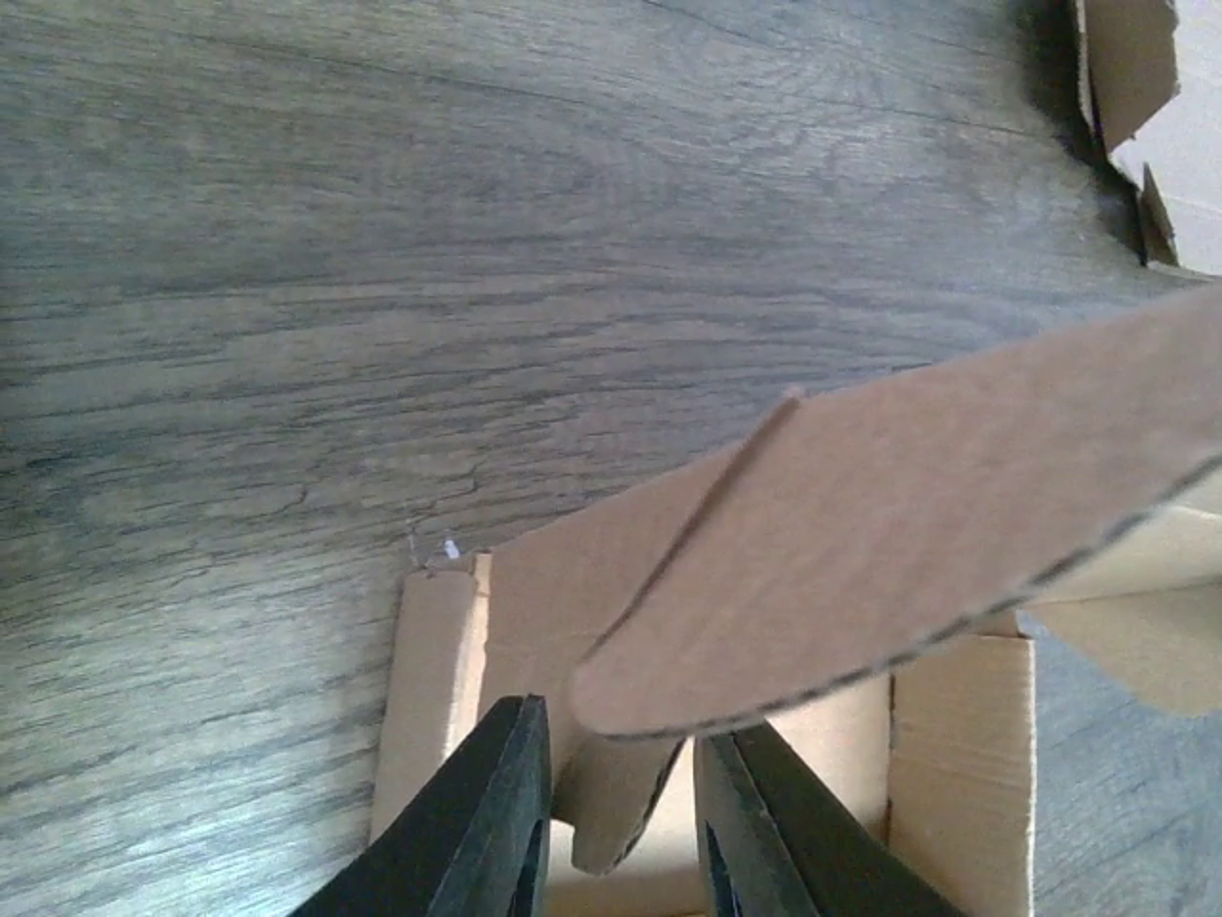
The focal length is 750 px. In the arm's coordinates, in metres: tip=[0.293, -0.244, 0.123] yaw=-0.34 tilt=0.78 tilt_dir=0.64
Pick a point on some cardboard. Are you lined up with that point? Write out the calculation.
Cardboard: at (1148, 52)
Where the gripper would land, going straight down: (433, 679)
Offset right in the image ≈ 0.301 m
Offset up in the image ≈ 0.257 m
Image right, in the arm's axes = (cos(yaw), sin(yaw)) = (cos(-0.34), sin(-0.34)) = (0.943, -0.333)
Image up, in the arm's axes = (-sin(yaw), cos(yaw)) = (0.333, 0.943)
Move = offset right * image right + offset up * image up = 0.301 * (0.943, -0.333) + 0.257 * (0.333, 0.943) = (0.369, 0.142) m
New position = tip + move = (0.293, -0.244) + (0.369, 0.142) = (0.662, -0.102) m
Length of the move = sqrt(0.369^2 + 0.142^2) = 0.395 m
Lined up (within 0.02 m)? 0.395 >= 0.02, so no
